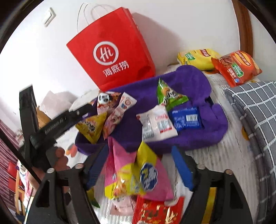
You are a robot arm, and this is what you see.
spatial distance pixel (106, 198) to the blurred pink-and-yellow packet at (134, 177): 11.7 centimetres
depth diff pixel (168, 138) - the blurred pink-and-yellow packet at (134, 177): 7.9 centimetres
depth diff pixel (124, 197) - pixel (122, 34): -9.6 centimetres
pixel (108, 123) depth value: 25.1 centimetres
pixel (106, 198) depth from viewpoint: 15.4 centimetres
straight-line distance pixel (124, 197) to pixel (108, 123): 17.1 centimetres
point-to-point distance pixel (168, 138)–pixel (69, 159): 30.0 centimetres
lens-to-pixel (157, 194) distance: 11.8 centimetres
